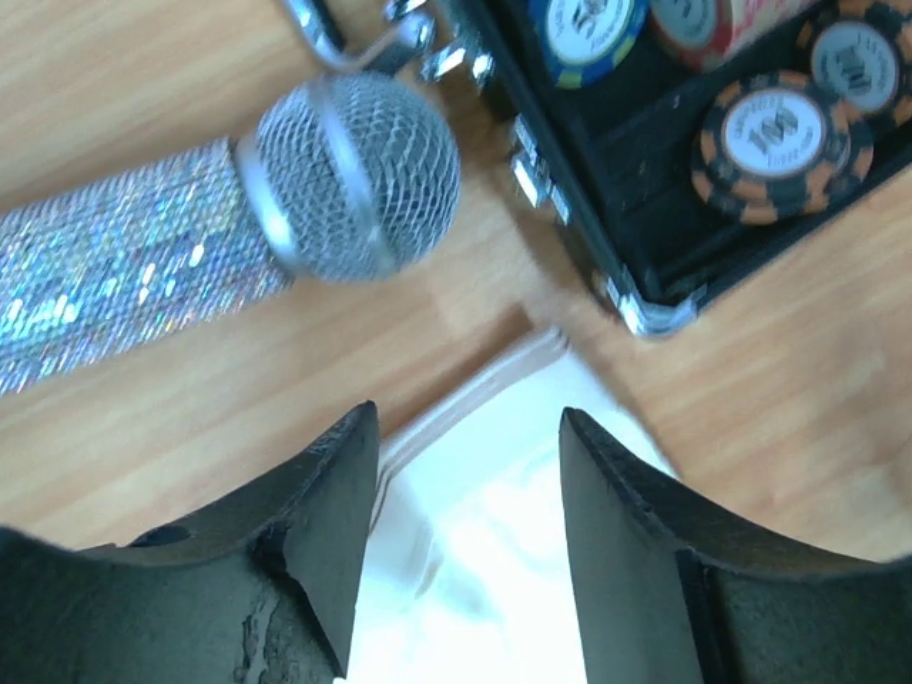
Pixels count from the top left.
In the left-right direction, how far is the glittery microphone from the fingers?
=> left 9.0 centimetres
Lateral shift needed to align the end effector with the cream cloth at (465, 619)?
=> left 0.2 centimetres
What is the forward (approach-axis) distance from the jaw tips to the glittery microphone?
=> approximately 1.5 centimetres
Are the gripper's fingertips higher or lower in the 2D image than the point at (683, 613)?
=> higher
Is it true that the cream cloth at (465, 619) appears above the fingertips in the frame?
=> no
